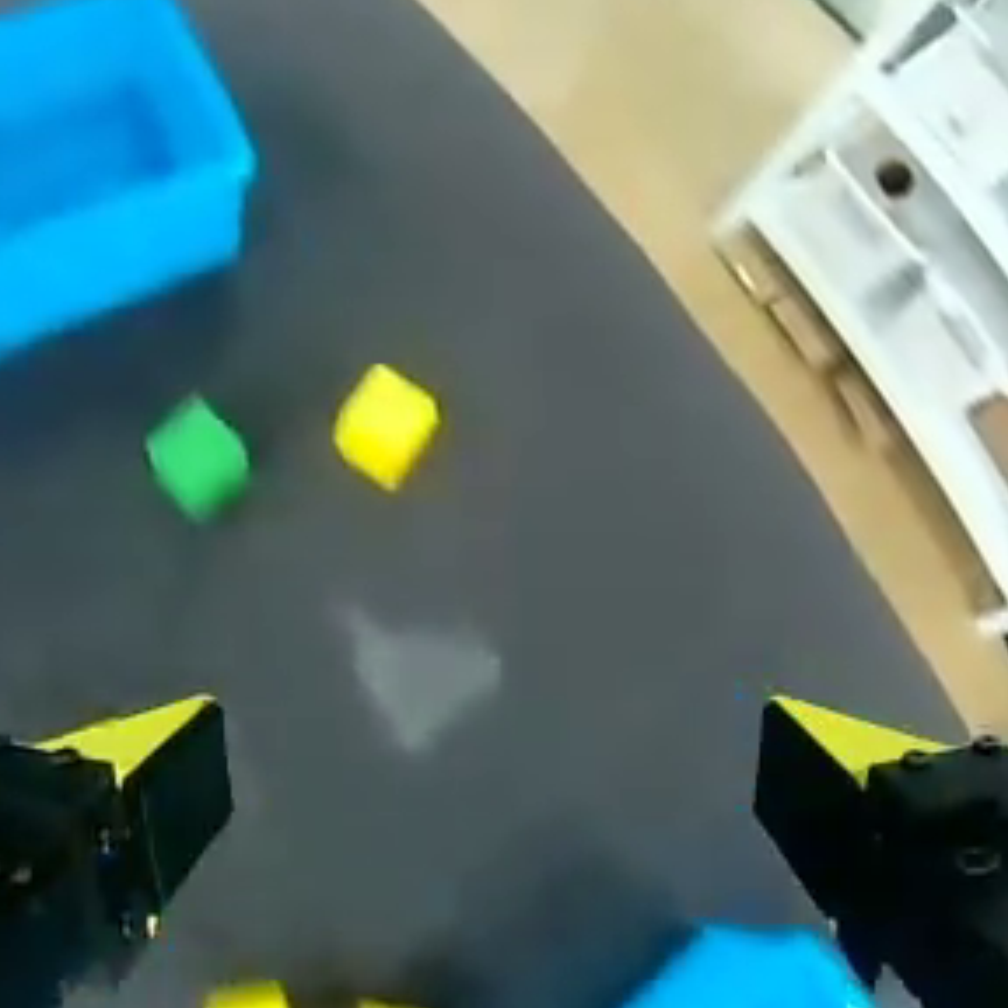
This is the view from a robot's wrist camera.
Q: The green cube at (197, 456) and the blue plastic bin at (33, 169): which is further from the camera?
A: the blue plastic bin
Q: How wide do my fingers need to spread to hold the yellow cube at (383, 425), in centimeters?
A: 3.9 centimeters
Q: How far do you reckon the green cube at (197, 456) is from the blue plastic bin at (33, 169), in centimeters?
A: 21.6 centimeters
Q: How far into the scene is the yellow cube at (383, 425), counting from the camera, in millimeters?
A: 305 millimeters
